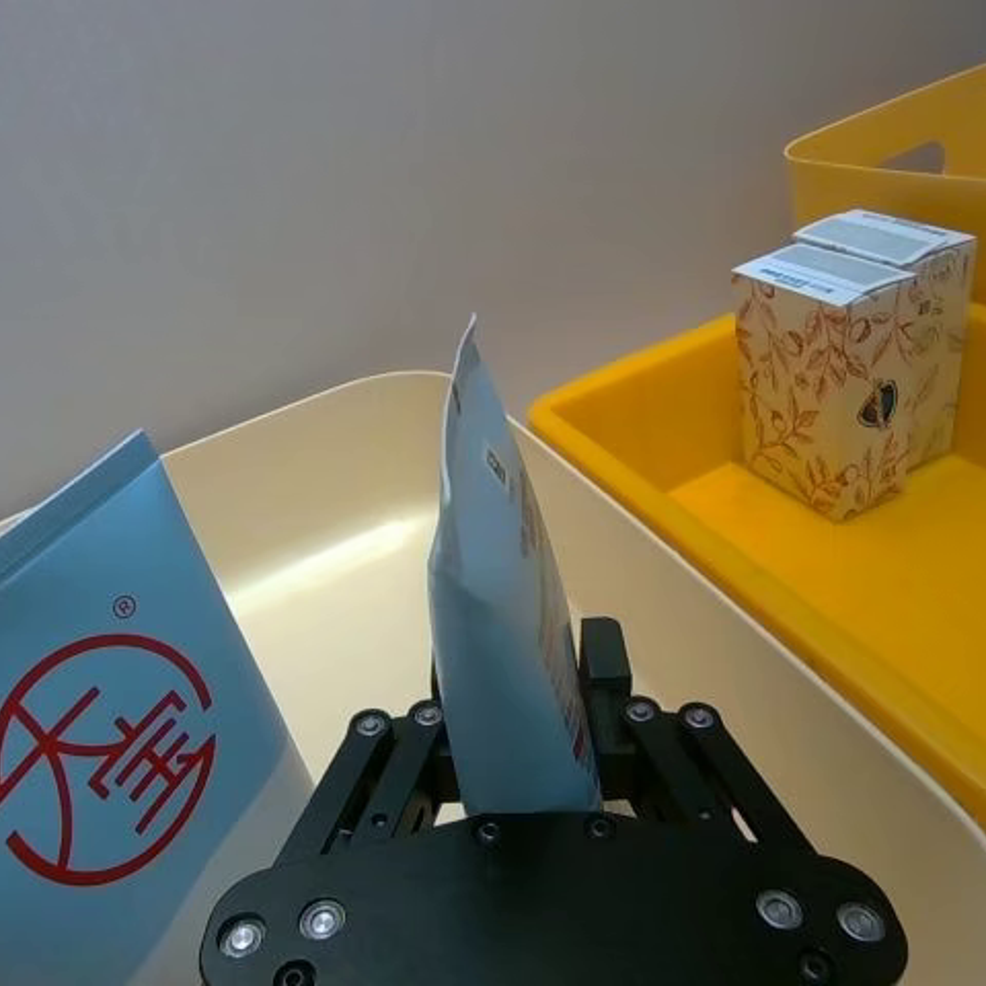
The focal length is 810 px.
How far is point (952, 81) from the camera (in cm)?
45.2
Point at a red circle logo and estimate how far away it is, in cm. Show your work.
Pixel: (101, 744)
Endpoints: (100, 635), (100, 884)
Apparent span = 884 - 635 = 249 px
Real span: about 3.9 cm
Distance = focal length * real span / apparent span = 810 * 3.9 / 249 = 12.7 cm
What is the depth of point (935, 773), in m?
0.18
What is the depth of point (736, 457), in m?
0.39
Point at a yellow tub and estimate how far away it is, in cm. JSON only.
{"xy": [978, 611], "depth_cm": 28.8}
